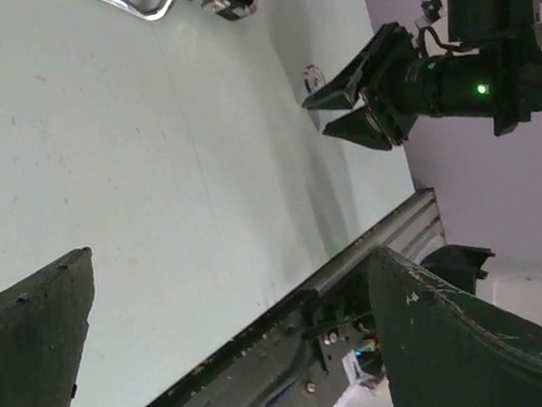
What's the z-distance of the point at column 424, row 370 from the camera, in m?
0.108 m
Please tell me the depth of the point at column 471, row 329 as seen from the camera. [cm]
9.0 cm
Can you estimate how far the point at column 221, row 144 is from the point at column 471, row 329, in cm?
41.2 cm
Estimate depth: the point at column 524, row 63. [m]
0.446 m
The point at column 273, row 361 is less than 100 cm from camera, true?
yes
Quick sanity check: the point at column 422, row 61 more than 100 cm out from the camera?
no
